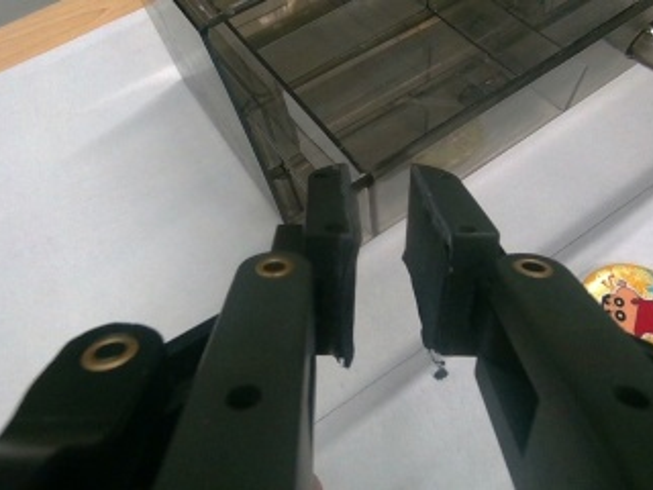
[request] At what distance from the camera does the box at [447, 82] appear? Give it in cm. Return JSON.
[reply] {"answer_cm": 22.2}
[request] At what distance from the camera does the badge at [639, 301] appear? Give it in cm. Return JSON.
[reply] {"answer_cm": 16.0}
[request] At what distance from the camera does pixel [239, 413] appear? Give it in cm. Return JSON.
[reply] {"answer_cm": 5.1}
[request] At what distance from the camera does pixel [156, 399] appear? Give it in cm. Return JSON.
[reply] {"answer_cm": 6.3}
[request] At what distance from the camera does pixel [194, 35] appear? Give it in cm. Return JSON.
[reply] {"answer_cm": 12.8}
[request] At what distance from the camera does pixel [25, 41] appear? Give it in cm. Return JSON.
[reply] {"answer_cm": 33.4}
